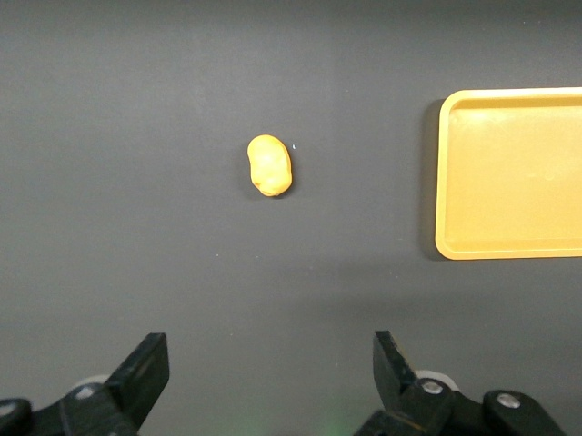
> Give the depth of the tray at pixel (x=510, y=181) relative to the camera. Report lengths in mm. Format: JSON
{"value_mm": 569}
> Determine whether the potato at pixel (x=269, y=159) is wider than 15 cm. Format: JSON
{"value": false}
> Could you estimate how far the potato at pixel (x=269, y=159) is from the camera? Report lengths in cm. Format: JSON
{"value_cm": 52.2}
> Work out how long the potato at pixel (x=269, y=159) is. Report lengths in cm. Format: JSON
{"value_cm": 9.1}
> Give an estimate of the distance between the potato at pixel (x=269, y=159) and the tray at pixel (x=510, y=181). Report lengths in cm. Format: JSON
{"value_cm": 39.2}
